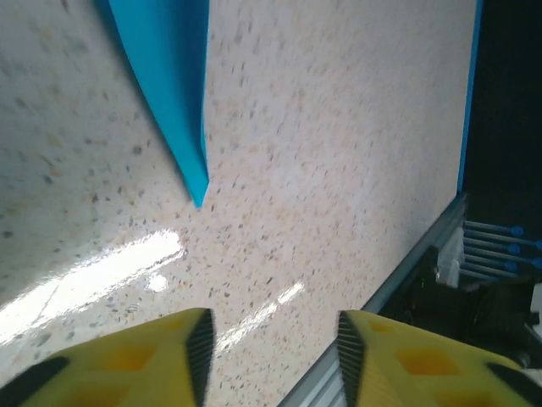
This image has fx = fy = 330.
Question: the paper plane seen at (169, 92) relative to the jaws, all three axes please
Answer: left by 41 millimeters / up by 53 millimeters / forward by 64 millimeters

